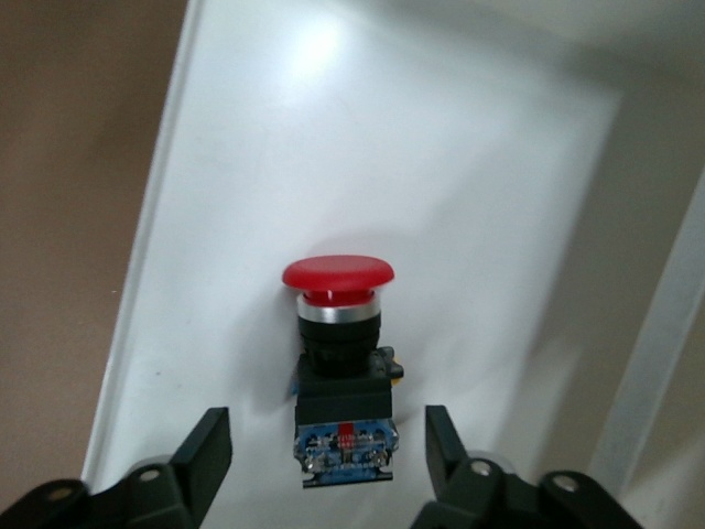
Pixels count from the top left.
Operator: hey which is further back, point (469, 412) or point (194, 171)
Robot: Point (469, 412).
Operator: Which of these two is further from the camera: point (18, 449), point (54, 42)?
Robot: Point (18, 449).
Operator: Depth of point (442, 473) from the viewer?
Robot: 12.2 centimetres.
Operator: Please report the distance between the lens and point (89, 297).
Robot: 22.4 centimetres.
Operator: Give me the depth of point (256, 262).
Robot: 18.1 centimetres.
Operator: Checking: how far is point (54, 42) from point (442, 473)?
Robot: 24.9 centimetres.
